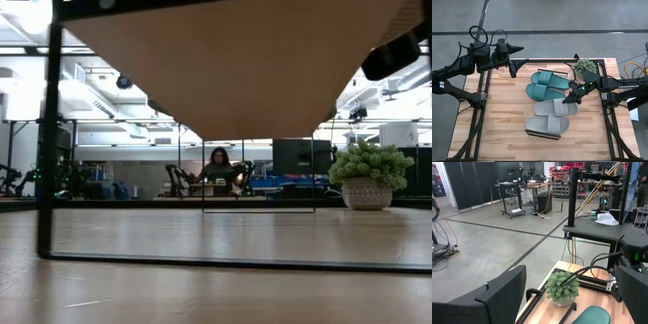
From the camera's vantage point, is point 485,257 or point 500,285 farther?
point 485,257

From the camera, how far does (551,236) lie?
3307mm

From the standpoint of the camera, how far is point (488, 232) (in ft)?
12.28

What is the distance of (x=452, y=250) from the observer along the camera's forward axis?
2939 millimetres

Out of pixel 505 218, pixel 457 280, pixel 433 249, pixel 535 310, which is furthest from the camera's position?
pixel 505 218

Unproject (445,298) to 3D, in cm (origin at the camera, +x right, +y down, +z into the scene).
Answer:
(-112.6, 66.3, 193.5)

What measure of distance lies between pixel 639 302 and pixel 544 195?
4609 mm

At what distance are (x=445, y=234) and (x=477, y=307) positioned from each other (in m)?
4.11

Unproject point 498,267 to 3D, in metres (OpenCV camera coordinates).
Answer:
(-0.634, 0.372, 2.438)

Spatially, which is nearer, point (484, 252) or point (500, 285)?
point (500, 285)

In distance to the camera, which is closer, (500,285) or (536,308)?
(500,285)

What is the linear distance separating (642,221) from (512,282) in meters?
0.60

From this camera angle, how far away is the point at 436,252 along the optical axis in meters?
2.80

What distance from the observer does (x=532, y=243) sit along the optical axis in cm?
307.7

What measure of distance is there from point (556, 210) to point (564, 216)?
0.59 meters

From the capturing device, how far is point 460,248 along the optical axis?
10.062 ft

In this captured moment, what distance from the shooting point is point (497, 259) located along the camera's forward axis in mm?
2638

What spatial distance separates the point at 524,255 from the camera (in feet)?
8.72

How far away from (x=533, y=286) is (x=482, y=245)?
1.63m

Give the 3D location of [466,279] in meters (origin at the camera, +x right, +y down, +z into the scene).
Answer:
(-1.004, 0.513, 2.211)

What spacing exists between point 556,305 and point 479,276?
6.135 ft

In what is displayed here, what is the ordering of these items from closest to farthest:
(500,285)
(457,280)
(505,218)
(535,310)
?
(500,285) → (535,310) → (457,280) → (505,218)

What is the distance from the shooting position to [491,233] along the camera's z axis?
3672 mm
